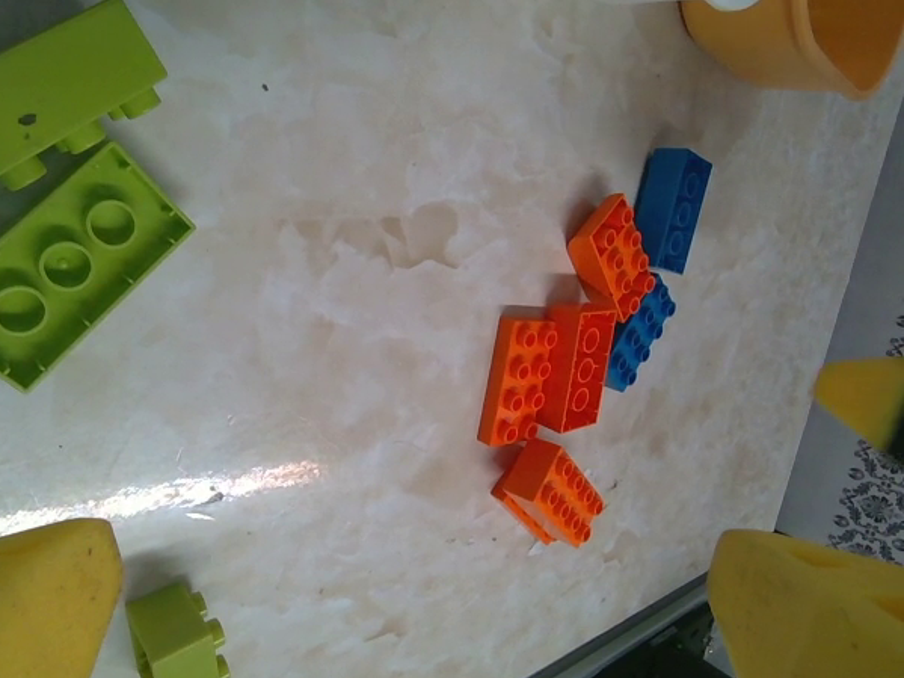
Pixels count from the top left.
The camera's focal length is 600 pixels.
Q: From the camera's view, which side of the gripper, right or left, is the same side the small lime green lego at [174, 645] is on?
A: left
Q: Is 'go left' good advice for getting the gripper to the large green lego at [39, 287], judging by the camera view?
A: yes
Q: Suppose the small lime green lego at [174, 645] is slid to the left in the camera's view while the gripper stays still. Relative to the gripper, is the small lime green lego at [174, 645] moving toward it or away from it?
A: away from it
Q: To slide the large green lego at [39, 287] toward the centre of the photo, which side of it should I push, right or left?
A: left
